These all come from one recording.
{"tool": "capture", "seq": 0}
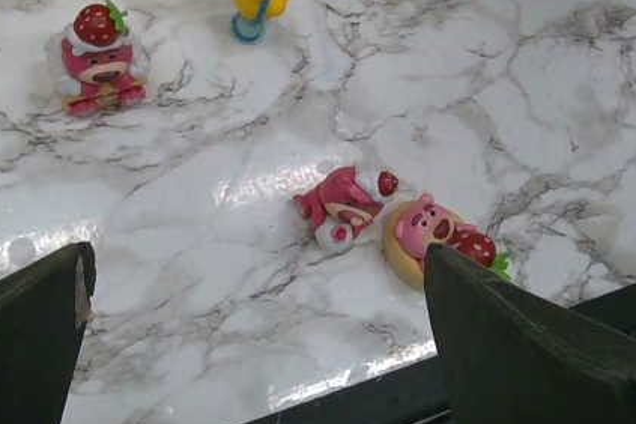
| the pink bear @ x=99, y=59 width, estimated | 0.049 meters. |
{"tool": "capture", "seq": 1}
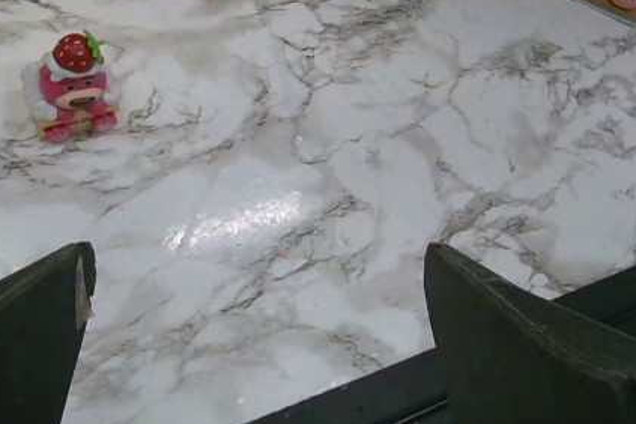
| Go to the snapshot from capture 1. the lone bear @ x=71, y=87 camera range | 0.322 meters. |
